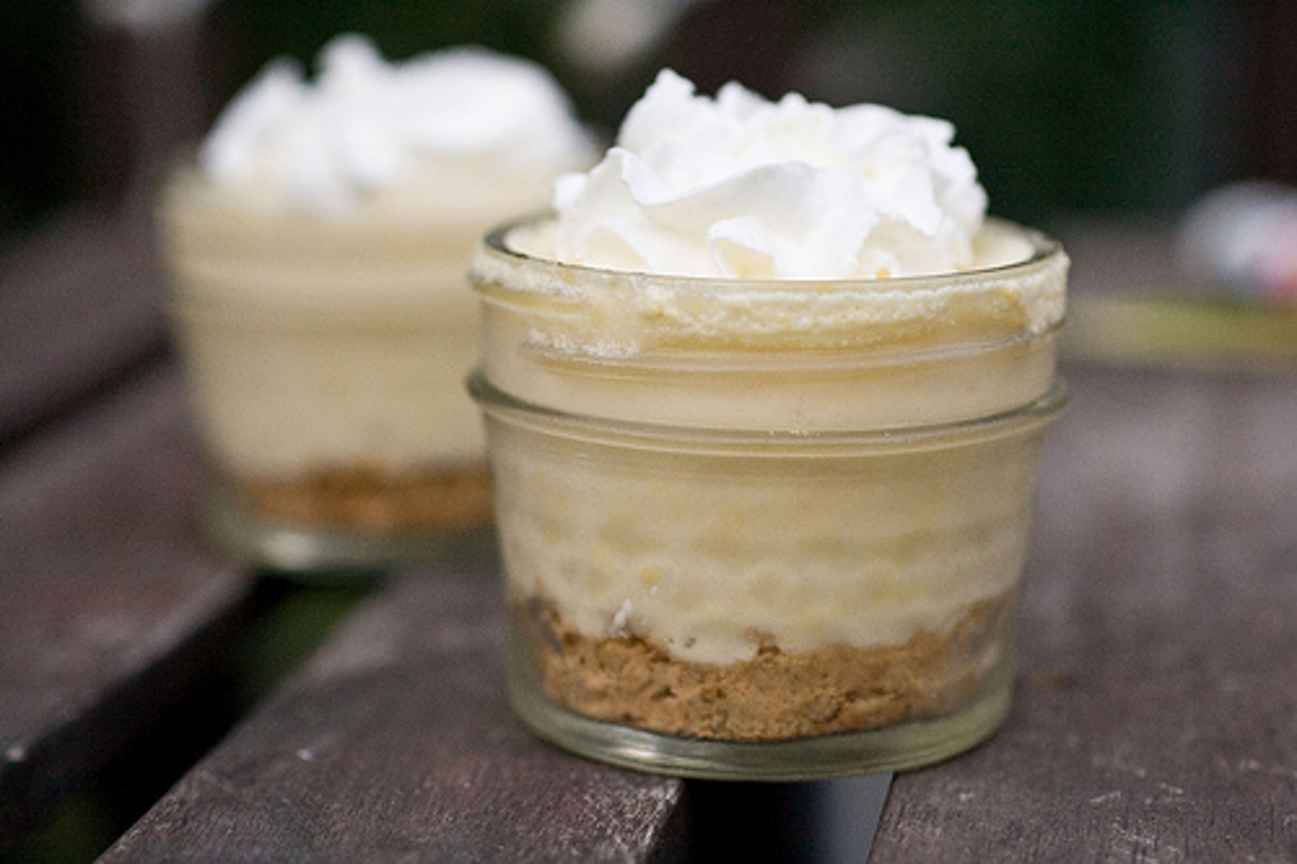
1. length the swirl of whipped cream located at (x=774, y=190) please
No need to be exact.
5 cm.
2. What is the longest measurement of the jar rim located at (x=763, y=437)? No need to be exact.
7 cm.
